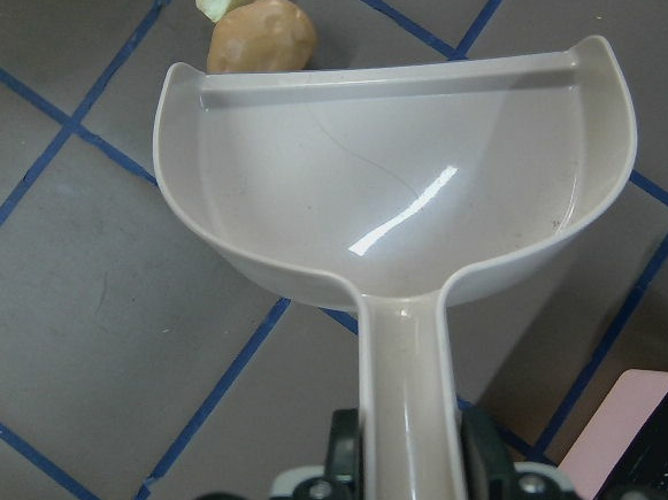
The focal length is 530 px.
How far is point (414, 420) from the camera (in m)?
0.146
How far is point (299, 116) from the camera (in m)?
0.217
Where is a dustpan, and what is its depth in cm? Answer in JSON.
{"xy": [397, 193], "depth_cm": 22.8}
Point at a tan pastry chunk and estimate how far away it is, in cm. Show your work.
Pixel: (267, 35)
Edges: (213, 36), (315, 33)
Apparent size = sqrt((315 - 213)^2 + (36 - 33)^2) = 102 px
Physical size ≈ 8.1 cm
Depth = focal length * physical size / apparent size = 530 * 8.1 / 102 = 42.1 cm
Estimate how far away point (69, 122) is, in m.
0.459
